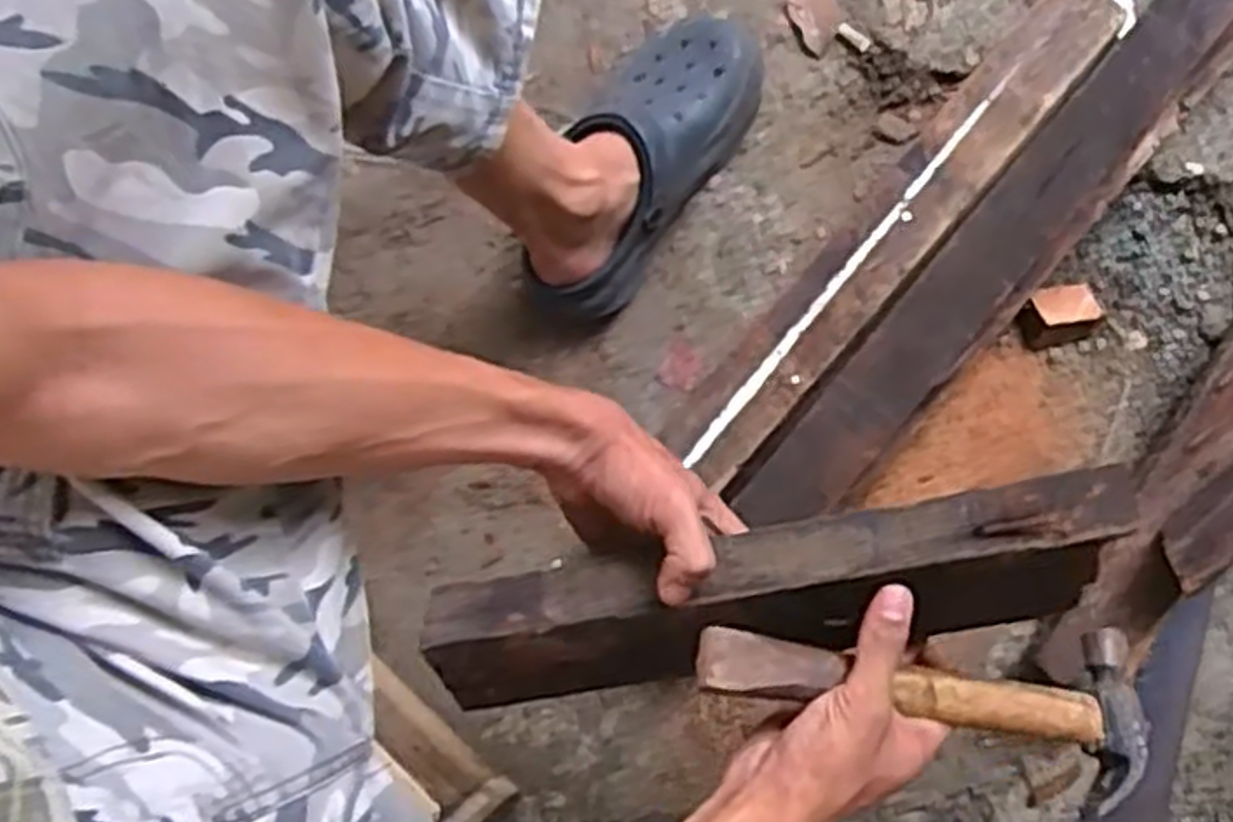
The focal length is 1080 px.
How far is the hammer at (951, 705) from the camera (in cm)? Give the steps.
Edge pixels: (699, 691), (1143, 711)
Actual size parallel to the image plane: about 22.2 cm
Size in pixels = sqrt((1143 - 699)^2 + (711 - 691)^2) = 444 px
Depth = focal length * actual size / size in pixels = 1080 * 22.2 / 444 = 54.0 cm
